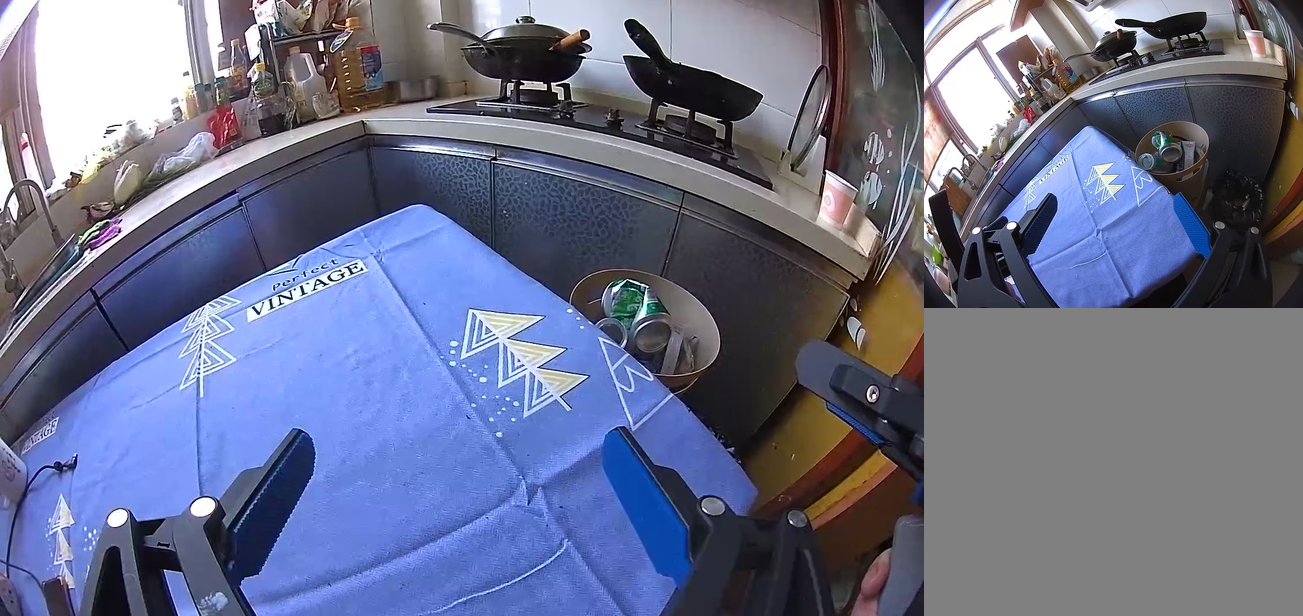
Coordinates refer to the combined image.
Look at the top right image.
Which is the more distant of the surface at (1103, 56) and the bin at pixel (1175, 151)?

the surface at (1103, 56)

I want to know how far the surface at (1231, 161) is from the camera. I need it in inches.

roughly 19.1 in

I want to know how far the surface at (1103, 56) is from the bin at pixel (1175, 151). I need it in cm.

roughly 66.3 cm

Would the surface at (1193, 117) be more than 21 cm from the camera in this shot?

yes

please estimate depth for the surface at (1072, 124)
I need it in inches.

roughly 38.8 in

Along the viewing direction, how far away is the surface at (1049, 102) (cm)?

roughly 112.4 cm

